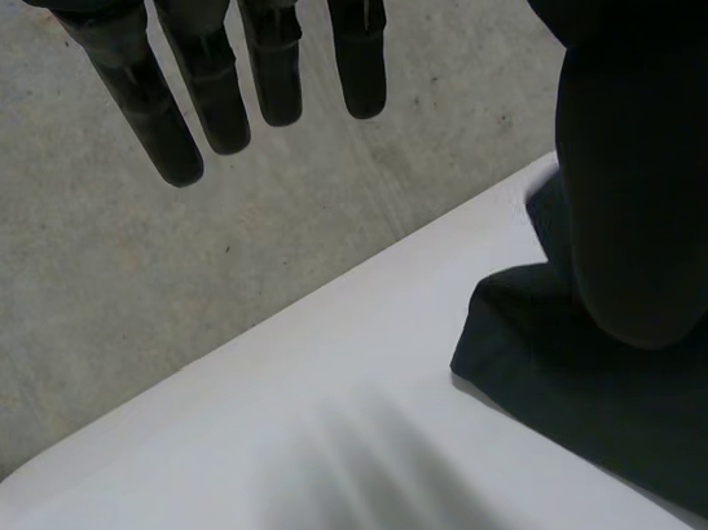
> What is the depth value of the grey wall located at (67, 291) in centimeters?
Maybe 57.4 cm.
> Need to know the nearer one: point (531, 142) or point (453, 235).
Point (453, 235) is the nearer one.
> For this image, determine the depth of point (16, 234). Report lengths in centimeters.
55.1 cm from the camera.
